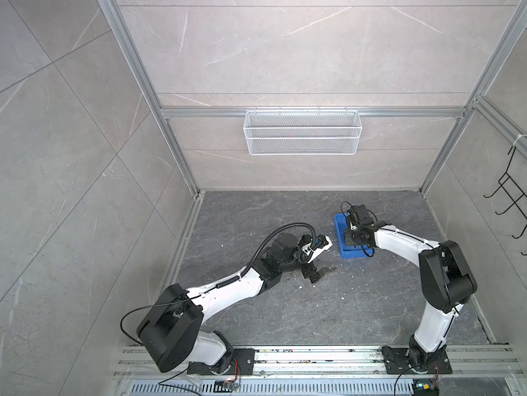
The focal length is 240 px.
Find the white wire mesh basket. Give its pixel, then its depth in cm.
(318, 136), 90.1 cm
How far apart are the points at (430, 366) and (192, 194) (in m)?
1.216
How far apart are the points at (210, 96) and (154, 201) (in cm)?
45.8
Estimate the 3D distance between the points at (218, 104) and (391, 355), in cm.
106.9
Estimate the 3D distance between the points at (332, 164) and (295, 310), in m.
0.681
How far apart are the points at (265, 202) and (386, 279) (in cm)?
65.0
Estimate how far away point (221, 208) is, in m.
1.159
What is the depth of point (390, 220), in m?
1.117
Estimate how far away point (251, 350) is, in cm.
76.7
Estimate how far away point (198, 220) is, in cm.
111.5
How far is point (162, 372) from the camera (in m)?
0.425
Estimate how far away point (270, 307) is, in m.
0.862
